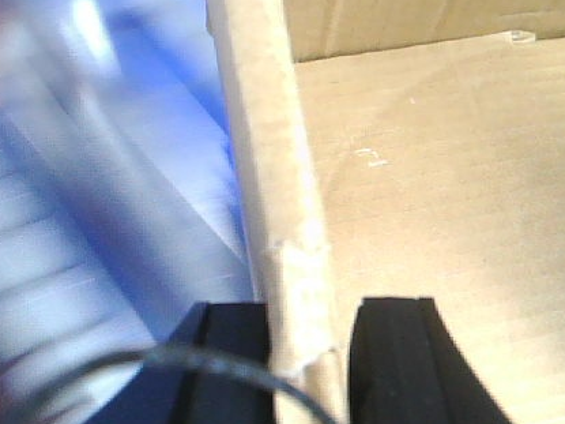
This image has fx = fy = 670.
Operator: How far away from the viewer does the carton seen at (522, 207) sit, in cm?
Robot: approx. 30.8 centimetres
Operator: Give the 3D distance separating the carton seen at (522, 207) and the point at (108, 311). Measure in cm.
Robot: approx. 20.6 centimetres
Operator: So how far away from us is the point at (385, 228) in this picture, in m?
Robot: approx. 0.302 metres
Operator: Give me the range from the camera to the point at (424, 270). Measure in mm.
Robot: approx. 291 millimetres
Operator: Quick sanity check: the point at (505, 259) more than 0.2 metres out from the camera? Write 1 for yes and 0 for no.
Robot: 1
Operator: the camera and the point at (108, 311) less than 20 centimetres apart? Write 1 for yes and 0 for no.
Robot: 0
